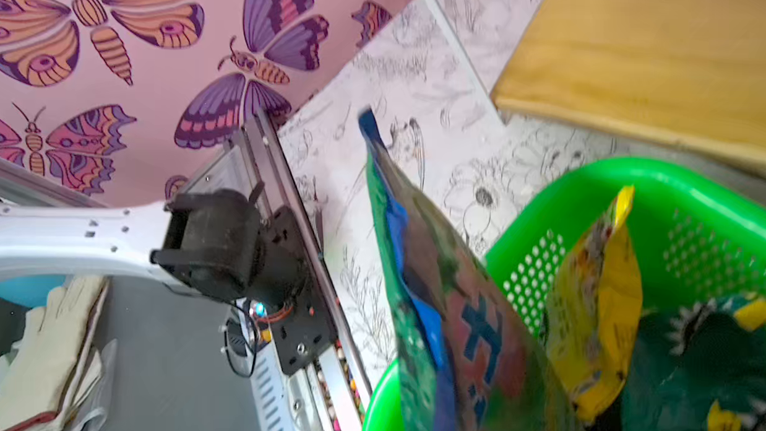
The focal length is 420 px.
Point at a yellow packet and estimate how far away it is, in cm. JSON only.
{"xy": [596, 304], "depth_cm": 20.5}
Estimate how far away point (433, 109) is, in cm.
49.5
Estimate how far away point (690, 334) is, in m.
0.192
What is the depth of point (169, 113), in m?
0.622
